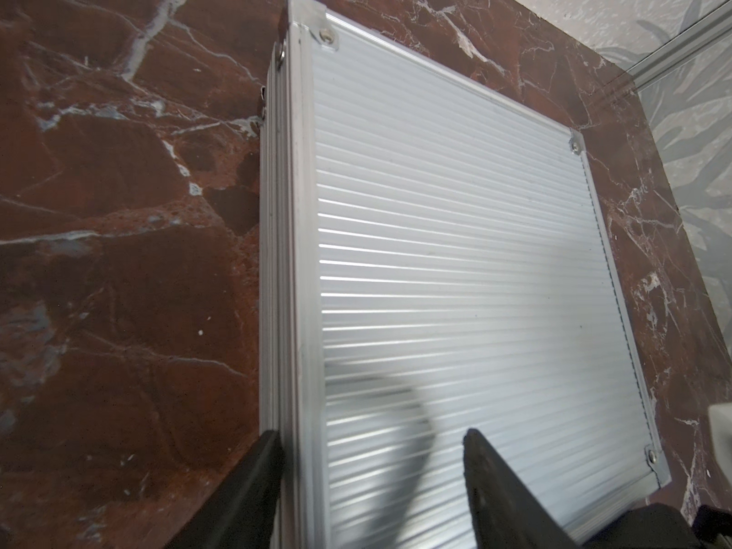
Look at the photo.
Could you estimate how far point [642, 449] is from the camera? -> Approximately 0.156m
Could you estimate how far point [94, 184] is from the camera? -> Approximately 0.127m
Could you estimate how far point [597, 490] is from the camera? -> Approximately 0.133m
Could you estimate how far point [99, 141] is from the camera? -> Approximately 0.131m
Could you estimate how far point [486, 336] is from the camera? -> Approximately 0.122m
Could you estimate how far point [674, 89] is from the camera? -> Approximately 0.521m
